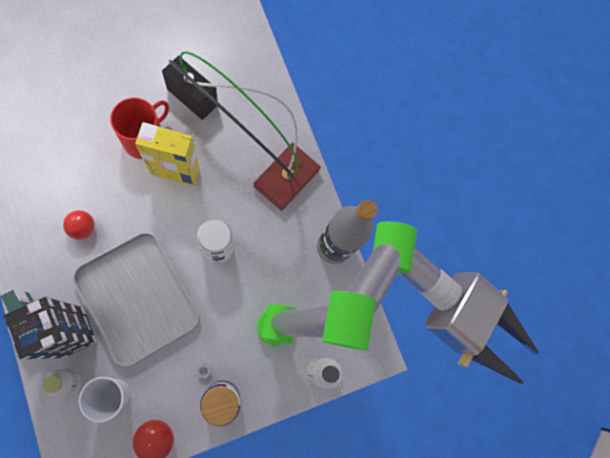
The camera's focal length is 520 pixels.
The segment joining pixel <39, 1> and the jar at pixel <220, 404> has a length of 38.7 inches.
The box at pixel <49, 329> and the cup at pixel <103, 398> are 9.5 inches apart.
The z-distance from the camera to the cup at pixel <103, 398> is 38.3 inches.
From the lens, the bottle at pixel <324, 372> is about 36.1 inches away.
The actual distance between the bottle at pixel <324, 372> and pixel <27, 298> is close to 23.1 inches.
